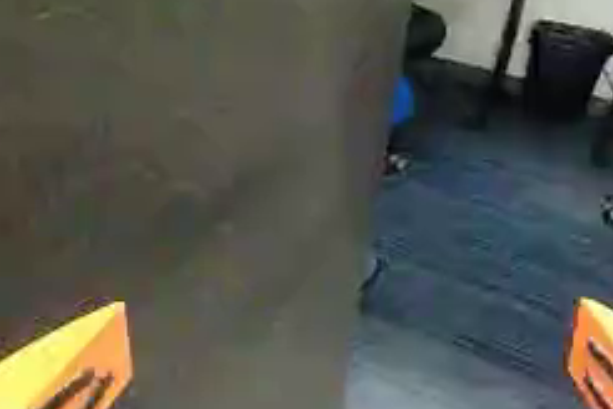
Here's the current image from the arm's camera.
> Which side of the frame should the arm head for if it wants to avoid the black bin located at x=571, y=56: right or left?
Left.
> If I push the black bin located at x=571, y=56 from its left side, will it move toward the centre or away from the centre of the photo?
Away from the centre.
